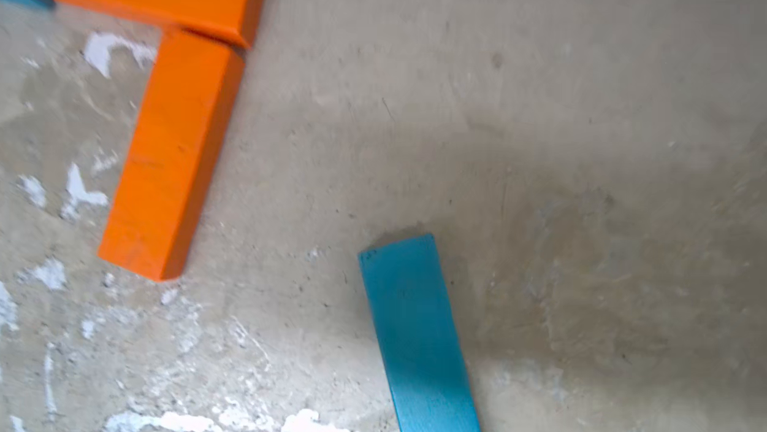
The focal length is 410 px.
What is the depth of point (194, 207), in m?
0.168
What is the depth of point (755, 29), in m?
0.157
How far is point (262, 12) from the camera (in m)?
0.171
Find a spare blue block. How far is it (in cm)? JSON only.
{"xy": [422, 364], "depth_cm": 15.3}
